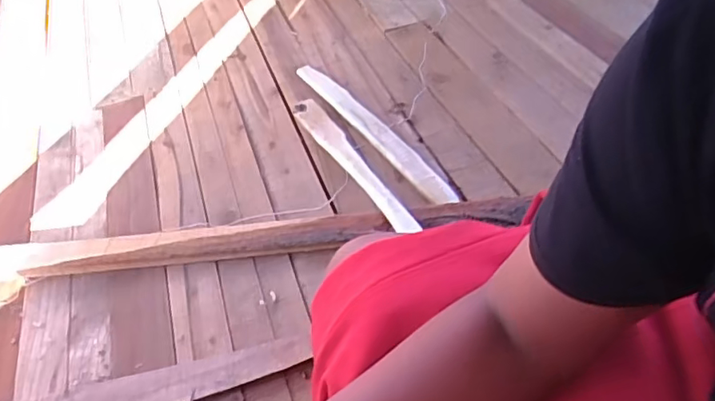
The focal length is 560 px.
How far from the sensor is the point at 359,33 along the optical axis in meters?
1.225

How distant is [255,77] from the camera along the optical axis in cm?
112.3

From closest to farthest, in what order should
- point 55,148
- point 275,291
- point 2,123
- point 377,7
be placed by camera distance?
point 275,291
point 55,148
point 377,7
point 2,123

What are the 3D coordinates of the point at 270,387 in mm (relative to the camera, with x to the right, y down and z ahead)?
(-102, 220, 653)

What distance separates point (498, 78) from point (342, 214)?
0.457m

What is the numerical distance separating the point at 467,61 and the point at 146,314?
749 mm

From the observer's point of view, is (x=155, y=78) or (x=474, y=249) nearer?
(x=474, y=249)

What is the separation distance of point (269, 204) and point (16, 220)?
429 millimetres

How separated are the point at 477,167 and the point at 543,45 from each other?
41.2 cm

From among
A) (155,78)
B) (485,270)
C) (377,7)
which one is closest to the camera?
(485,270)

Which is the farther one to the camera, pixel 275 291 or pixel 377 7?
pixel 377 7

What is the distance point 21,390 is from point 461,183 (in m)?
0.670

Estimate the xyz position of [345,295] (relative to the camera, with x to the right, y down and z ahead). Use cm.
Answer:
(-1.2, 9.4, 54.6)

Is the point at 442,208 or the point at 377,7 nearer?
the point at 442,208

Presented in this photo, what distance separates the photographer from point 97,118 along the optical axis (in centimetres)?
108.4

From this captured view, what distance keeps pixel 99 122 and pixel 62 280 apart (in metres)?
0.397

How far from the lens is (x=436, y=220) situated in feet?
2.568

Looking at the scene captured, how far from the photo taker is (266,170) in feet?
3.103

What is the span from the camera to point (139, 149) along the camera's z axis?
101.8 centimetres

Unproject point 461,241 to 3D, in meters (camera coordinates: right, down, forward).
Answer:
(0.102, 0.041, 0.549)

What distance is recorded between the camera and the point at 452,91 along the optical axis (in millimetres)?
1048

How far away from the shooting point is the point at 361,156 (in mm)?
911

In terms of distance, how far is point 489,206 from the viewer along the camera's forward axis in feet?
2.593
